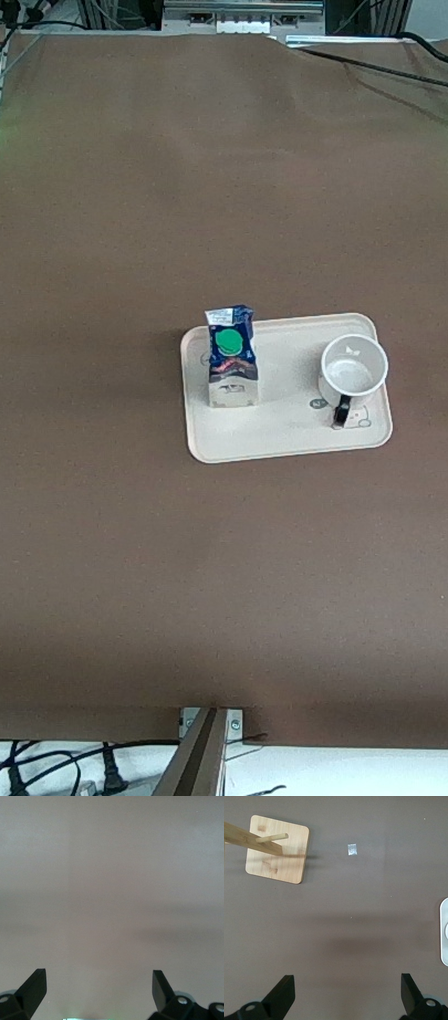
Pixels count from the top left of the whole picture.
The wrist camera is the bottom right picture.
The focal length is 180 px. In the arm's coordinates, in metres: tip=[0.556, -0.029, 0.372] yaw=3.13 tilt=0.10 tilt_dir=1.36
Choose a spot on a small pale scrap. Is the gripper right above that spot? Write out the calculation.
Small pale scrap: at (353, 849)
Spot straight below the gripper: (359, 907)
Offset right in the picture: about -0.014 m
Offset up in the picture: about 0.168 m
Picture right, in the arm's axes = (cos(yaw), sin(yaw)) = (cos(3.13), sin(3.13)) = (-1.000, 0.012)
Picture up, in the arm's axes = (-sin(yaw), cos(yaw)) = (-0.012, -1.000)
Move = offset right * picture right + offset up * picture up = -0.014 * (-1.000, 0.012) + 0.168 * (-0.012, -1.000) = (0.012, -0.168) m
Target = tip + move = (0.556, -0.029) + (0.012, -0.168) = (0.568, -0.197) m
Length of the move = sqrt(0.012^2 + (-0.168)^2) = 0.168 m
Lined up (within 0.02 m)? 0.168 >= 0.02, so no
